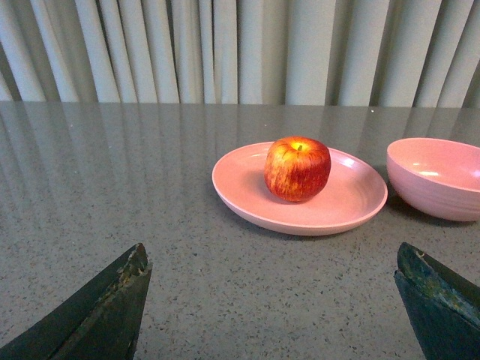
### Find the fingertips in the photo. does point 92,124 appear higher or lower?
Higher

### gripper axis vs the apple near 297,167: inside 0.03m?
No

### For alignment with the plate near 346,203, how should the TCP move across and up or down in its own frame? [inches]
Right by 4.3in, down by 4.5in

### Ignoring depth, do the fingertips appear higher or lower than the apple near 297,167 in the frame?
Lower

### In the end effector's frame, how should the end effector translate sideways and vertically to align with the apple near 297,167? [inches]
Right by 1.9in, down by 2.5in

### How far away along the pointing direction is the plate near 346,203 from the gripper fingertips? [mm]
About 199mm

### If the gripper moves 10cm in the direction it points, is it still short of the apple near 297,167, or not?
Yes

